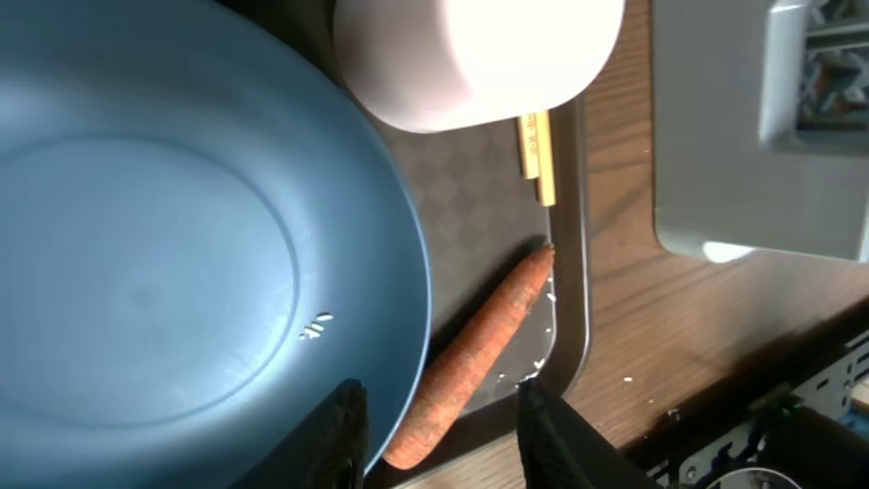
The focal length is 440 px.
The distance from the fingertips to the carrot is 0.115 meters.
